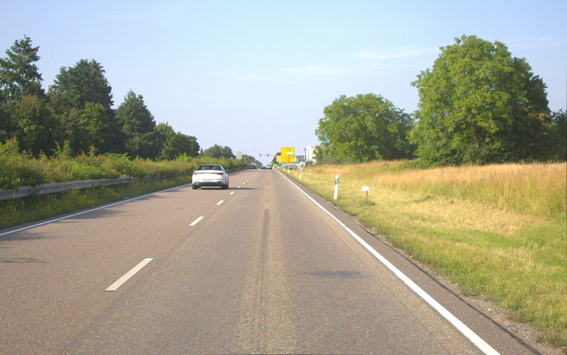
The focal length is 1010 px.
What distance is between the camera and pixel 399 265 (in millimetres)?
15342

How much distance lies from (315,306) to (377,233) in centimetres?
1152

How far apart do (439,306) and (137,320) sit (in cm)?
328

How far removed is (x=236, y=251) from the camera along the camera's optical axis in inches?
689

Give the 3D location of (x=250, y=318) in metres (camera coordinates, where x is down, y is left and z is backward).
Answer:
(1.41, 0.30, -9.97)

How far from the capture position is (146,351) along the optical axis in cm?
823

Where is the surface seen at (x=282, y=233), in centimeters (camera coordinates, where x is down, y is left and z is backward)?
(127, -3, -2176)

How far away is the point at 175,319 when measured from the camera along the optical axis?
9.90 m

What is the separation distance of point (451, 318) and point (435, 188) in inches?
1337

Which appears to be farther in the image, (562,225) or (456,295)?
(562,225)

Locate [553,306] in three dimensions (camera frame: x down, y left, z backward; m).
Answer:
(1.42, -2.96, -10.99)

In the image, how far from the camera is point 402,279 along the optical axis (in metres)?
13.5

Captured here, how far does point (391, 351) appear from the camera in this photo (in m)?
8.37

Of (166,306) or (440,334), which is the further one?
(166,306)

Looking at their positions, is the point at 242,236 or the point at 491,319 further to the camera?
the point at 242,236

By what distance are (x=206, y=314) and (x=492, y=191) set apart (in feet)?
76.1

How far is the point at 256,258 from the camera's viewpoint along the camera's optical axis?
52.9 ft

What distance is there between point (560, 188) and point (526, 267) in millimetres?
10552

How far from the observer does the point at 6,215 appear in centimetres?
2431

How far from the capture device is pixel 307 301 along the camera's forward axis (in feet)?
36.6

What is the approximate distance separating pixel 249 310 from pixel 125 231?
1182 cm

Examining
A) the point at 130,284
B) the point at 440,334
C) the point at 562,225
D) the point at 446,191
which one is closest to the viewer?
the point at 440,334

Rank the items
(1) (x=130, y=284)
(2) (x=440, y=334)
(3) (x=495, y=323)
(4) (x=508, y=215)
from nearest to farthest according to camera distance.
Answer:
(2) (x=440, y=334) → (3) (x=495, y=323) → (1) (x=130, y=284) → (4) (x=508, y=215)
